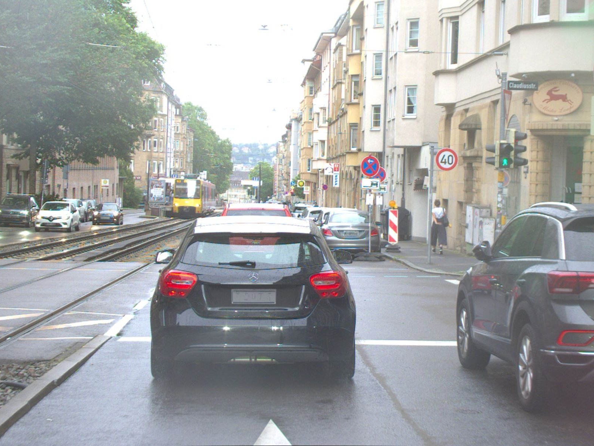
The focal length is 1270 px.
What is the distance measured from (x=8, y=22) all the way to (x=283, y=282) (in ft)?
134

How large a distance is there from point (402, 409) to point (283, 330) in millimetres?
1155

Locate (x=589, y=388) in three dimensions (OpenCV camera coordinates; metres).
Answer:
(2.08, 1.17, 9.05)

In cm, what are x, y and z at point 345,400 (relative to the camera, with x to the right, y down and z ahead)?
(38, 140, 1011)

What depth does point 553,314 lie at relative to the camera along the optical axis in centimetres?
917

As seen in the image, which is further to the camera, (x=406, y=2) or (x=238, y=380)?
(x=406, y=2)

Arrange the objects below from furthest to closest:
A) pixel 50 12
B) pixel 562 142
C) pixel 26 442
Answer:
pixel 50 12
pixel 562 142
pixel 26 442

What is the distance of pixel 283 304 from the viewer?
1027 centimetres

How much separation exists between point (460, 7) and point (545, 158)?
14162mm

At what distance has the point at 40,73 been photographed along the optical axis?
166 feet

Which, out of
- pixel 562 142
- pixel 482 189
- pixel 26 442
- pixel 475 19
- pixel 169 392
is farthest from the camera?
pixel 475 19

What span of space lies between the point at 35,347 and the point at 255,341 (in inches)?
132

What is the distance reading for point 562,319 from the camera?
352 inches

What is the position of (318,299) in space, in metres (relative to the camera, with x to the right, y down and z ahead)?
(0.17, 0.62, 10.32)

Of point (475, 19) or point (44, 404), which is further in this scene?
point (475, 19)

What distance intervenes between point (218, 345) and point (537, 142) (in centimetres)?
2186

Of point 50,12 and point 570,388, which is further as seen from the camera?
point 50,12

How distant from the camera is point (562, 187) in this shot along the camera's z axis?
30370mm

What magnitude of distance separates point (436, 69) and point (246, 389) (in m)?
42.3

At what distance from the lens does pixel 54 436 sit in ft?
27.6

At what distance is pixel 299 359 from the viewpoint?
1029cm

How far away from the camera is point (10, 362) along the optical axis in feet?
38.6

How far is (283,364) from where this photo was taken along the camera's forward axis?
10.3m
